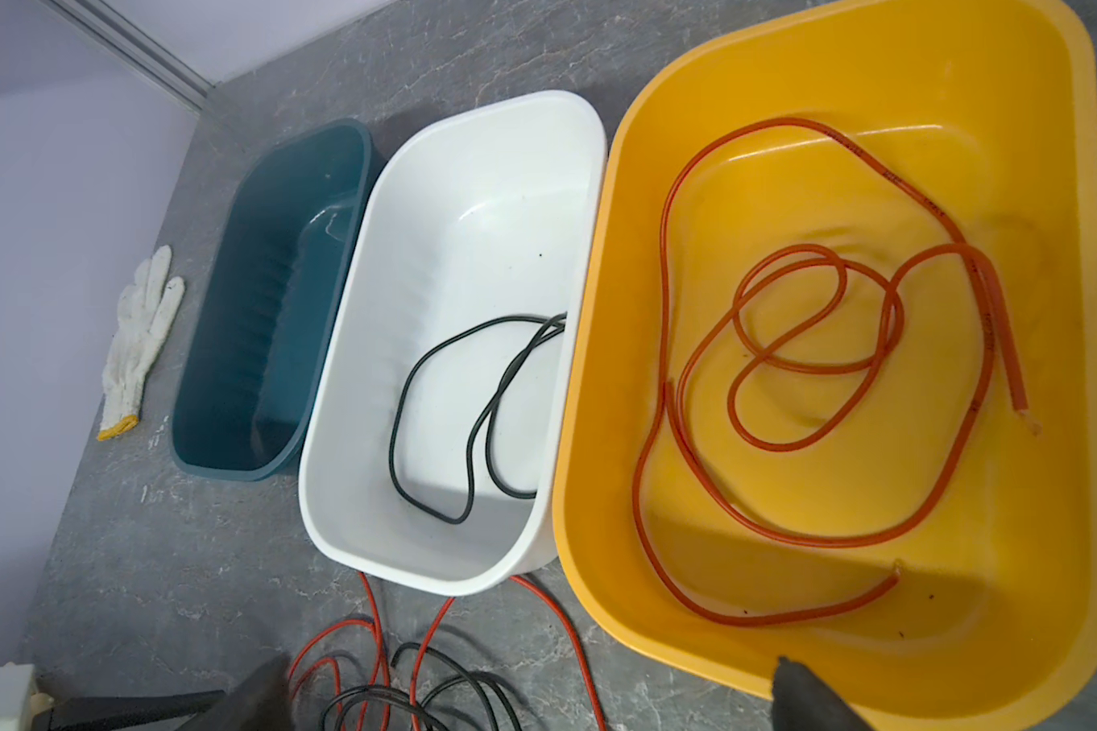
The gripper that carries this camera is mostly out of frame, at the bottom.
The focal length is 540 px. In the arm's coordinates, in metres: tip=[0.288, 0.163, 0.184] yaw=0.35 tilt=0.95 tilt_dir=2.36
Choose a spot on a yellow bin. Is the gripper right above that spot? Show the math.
Yellow bin: pixel (948, 68)
Spot straight below the gripper: (689, 648)
Offset right in the image ≈ 0.120 m
Offset up in the image ≈ 0.199 m
Image right, in the arm's axes = (cos(yaw), sin(yaw)) = (cos(0.35), sin(0.35)) = (0.939, 0.343)
Image up, in the arm's axes = (-sin(yaw), cos(yaw)) = (-0.343, 0.939)
Move = offset right * image right + offset up * image up = 0.120 * (0.939, 0.343) + 0.199 * (-0.343, 0.939) = (0.044, 0.228) m
Target = tip + move = (0.288, 0.163) + (0.044, 0.228) = (0.332, 0.391) m
Distance to move = sqrt(0.044^2 + 0.228^2) = 0.232 m
Lined up (within 0.02 m)? 0.232 >= 0.02, so no
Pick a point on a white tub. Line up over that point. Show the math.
White tub: pixel (481, 212)
Spot straight below the gripper: (689, 648)
Offset right in the image ≈ -0.128 m
Offset up in the image ≈ 0.250 m
Image right, in the arm's axes = (cos(yaw), sin(yaw)) = (cos(0.35), sin(0.35)) = (0.939, 0.343)
Image up, in the arm's axes = (-sin(yaw), cos(yaw)) = (-0.343, 0.939)
Move = offset right * image right + offset up * image up = -0.128 * (0.939, 0.343) + 0.250 * (-0.343, 0.939) = (-0.206, 0.191) m
Target = tip + move = (0.288, 0.163) + (-0.206, 0.191) = (0.082, 0.354) m
Distance to move = sqrt((-0.206)^2 + 0.191^2) = 0.281 m
Lined up to begin with (within 0.02 m)? 0.281 >= 0.02, so no
